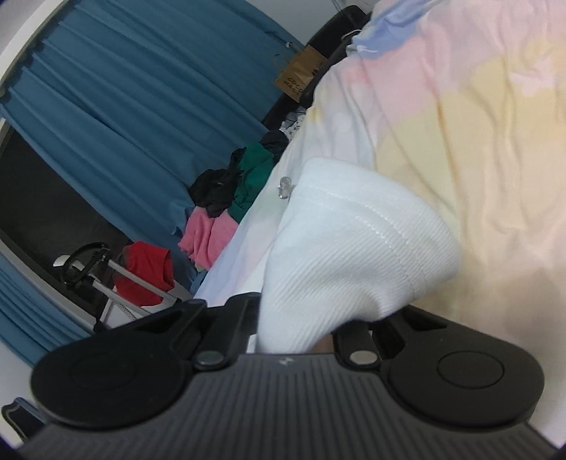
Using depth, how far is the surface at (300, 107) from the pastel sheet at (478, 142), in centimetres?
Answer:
approx 146.6 cm
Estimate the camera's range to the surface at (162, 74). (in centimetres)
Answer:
It's about 129.9 cm away.
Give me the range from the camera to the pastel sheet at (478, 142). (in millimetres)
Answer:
It's 188 mm away.
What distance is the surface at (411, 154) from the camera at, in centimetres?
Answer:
I'd say 25.1 cm.
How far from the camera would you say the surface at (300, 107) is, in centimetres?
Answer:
It's 151.2 cm away.
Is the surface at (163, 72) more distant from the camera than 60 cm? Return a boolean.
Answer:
true
